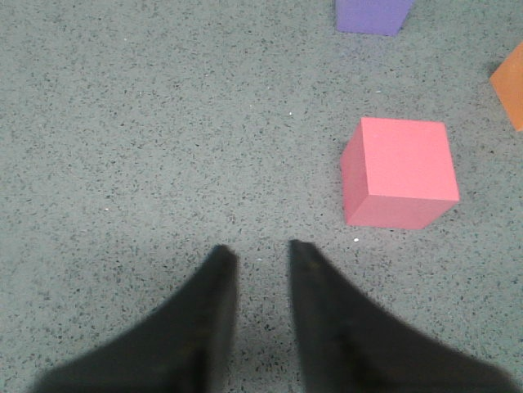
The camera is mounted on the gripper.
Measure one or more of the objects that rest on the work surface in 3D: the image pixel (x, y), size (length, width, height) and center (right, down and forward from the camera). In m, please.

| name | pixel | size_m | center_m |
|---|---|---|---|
| pink cube | [395, 173] | [0.061, 0.060, 0.060] | [0.094, -0.013, 0.294] |

